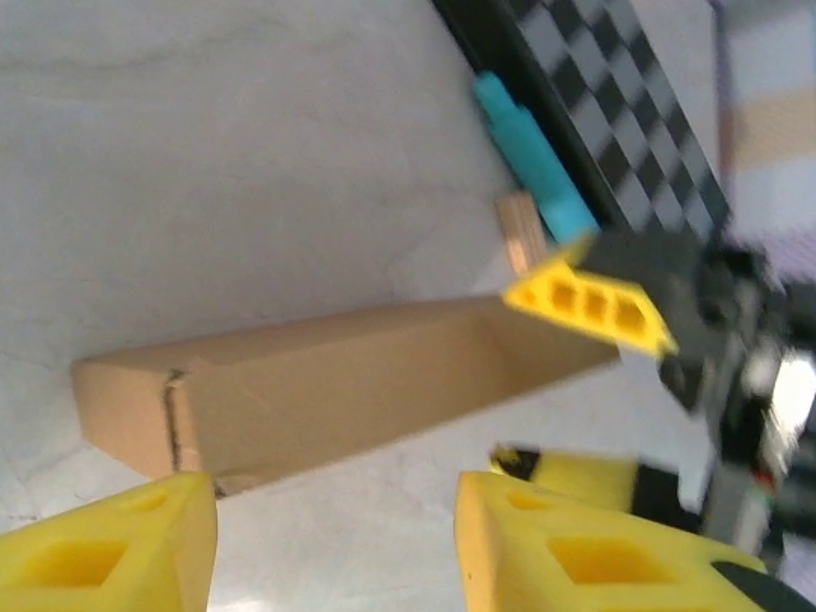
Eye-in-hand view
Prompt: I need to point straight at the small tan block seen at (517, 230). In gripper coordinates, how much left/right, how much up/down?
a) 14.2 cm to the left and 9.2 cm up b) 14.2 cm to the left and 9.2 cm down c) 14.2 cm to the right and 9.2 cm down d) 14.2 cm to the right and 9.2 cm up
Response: c

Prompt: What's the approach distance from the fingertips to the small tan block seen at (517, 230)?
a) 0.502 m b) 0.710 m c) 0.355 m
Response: c

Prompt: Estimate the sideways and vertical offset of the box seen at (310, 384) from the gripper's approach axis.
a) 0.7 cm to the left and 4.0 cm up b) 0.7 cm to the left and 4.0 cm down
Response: b

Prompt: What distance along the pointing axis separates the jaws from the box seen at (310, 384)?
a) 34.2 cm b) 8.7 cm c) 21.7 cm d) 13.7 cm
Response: b

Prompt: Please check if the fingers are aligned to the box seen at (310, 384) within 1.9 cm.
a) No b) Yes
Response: a

